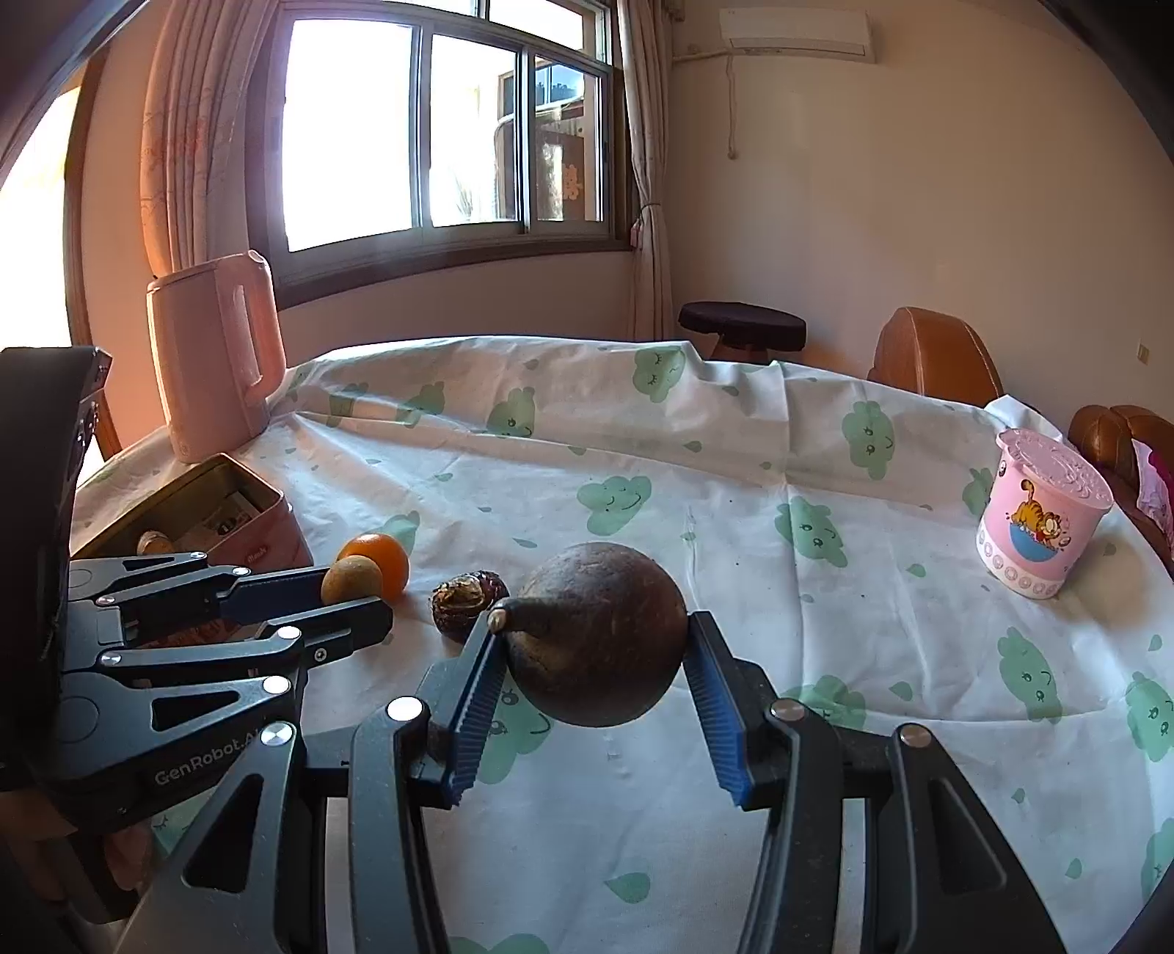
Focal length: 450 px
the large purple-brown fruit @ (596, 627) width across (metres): 0.04
